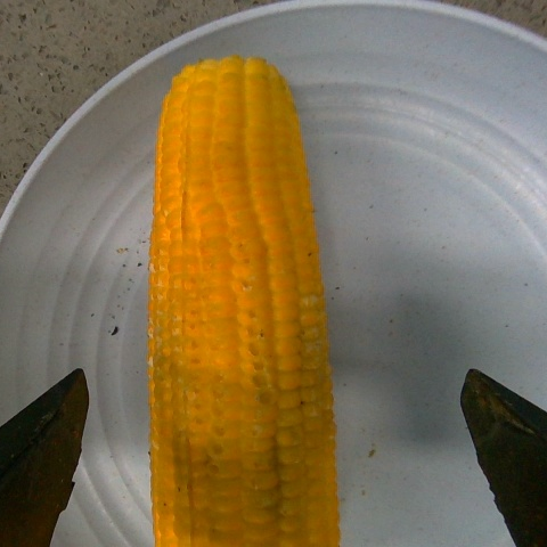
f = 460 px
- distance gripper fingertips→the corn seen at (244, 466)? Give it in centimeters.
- roughly 2.0 centimeters
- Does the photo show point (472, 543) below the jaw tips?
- yes
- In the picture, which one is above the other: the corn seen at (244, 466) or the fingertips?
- the fingertips
